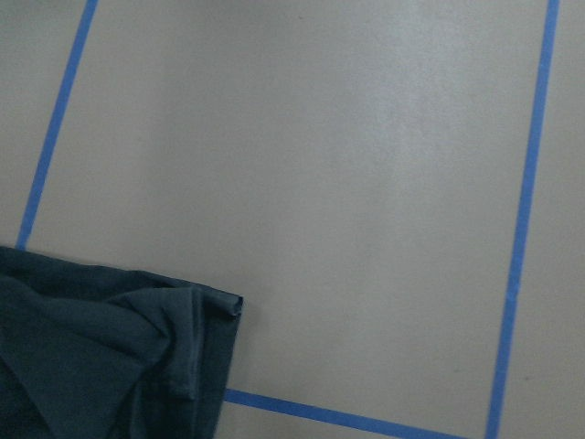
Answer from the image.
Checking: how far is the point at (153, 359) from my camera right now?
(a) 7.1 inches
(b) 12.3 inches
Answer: (b) 12.3 inches
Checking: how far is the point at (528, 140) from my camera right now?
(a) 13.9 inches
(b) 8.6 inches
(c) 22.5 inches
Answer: (a) 13.9 inches
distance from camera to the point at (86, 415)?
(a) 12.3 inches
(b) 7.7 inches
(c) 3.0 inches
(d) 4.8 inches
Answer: (a) 12.3 inches
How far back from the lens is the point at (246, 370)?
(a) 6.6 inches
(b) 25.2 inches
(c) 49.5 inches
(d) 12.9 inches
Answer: (d) 12.9 inches
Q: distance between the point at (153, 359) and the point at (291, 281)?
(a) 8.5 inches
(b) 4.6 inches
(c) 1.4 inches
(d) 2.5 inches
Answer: (b) 4.6 inches
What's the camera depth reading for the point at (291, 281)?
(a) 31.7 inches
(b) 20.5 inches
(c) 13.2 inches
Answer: (c) 13.2 inches
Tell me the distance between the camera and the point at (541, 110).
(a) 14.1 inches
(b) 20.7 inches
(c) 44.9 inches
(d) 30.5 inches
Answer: (a) 14.1 inches
